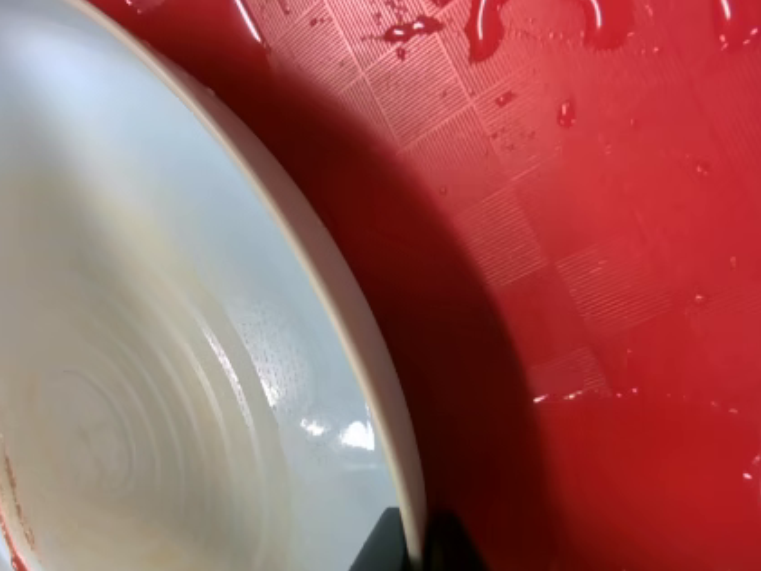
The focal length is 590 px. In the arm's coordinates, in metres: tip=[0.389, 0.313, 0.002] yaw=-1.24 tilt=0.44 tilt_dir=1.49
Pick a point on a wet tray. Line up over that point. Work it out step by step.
Wet tray: pixel (716, 320)
Spot straight below the gripper: (431, 516)
Gap right in the image: about 0.040 m
Gap up in the image: about 0.039 m
Image right, in the arm's axes = (cos(yaw), sin(yaw)) = (cos(-1.24), sin(-1.24)) = (0.325, -0.946)
Image up, in the arm's axes = (-sin(yaw), cos(yaw)) = (0.946, 0.325)
Move = gap right * image right + gap up * image up = 0.040 * (0.325, -0.946) + 0.039 * (0.946, 0.325) = (0.050, -0.025) m
Target = tip + move = (0.389, 0.313) + (0.050, -0.025) = (0.439, 0.288) m
Distance to move = sqrt(0.050^2 + (-0.025)^2) = 0.056 m
Lined up already (within 0.02 m)? 0.056 >= 0.02, so no
